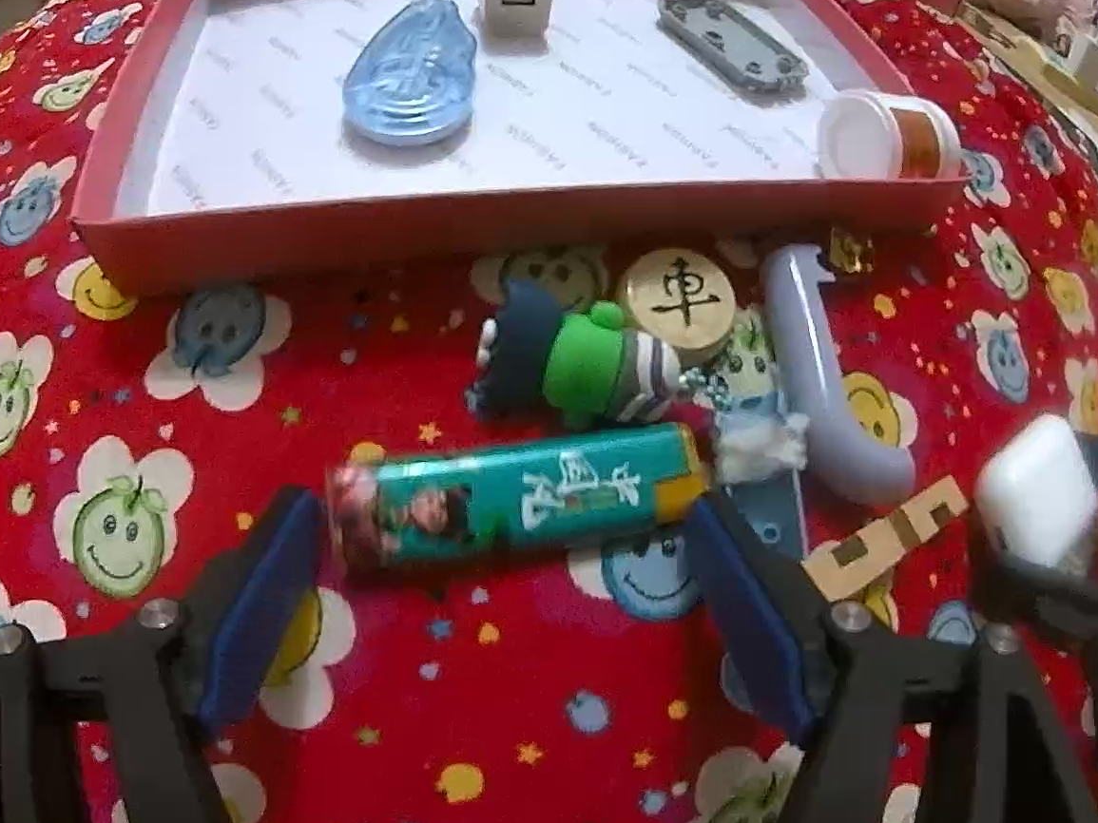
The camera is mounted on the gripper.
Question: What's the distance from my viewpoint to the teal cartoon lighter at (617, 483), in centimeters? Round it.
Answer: It's 12 cm away.

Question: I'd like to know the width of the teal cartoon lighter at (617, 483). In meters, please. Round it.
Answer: About 0.02 m across.

